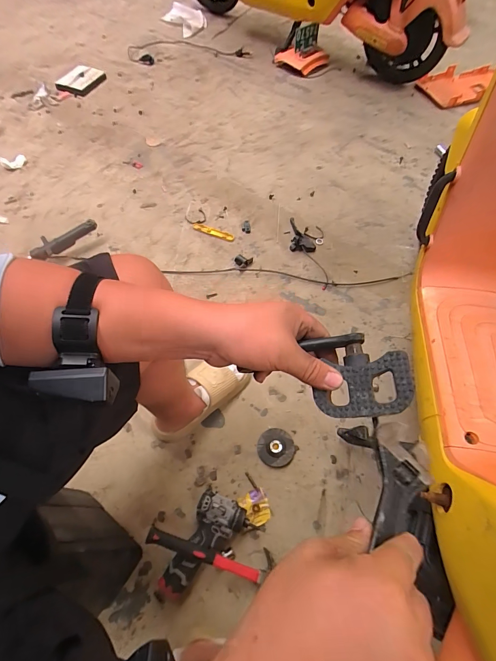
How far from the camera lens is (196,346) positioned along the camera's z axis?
0.963ft

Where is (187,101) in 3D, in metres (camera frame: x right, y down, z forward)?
(-0.304, -1.133, 1.620)

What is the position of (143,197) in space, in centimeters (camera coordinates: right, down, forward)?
(-40.5, -51.3, 124.9)

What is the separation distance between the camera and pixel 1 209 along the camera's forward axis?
120.0 centimetres

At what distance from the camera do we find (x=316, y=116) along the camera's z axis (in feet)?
5.227

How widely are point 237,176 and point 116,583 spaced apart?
1349 mm

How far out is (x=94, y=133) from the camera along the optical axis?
1430 millimetres

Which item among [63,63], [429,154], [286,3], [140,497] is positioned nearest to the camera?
[140,497]

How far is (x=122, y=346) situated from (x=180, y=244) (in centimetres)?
92.3

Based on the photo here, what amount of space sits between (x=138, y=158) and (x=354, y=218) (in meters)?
0.931

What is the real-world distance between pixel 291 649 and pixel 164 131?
1702mm

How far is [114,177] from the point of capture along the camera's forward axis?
4.266 feet

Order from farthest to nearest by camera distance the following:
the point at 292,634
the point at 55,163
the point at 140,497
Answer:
the point at 55,163
the point at 140,497
the point at 292,634

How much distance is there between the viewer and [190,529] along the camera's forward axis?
73.1cm

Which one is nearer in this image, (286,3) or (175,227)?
(175,227)

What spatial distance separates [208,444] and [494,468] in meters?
0.578

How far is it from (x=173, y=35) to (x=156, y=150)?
3.956 feet

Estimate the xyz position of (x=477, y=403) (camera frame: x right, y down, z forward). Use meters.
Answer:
(0.392, 0.126, 0.569)

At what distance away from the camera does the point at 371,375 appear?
29.4 centimetres

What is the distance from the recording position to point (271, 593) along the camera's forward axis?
181 mm

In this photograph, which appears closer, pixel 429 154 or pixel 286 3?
pixel 429 154

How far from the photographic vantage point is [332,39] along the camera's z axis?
209.1 centimetres
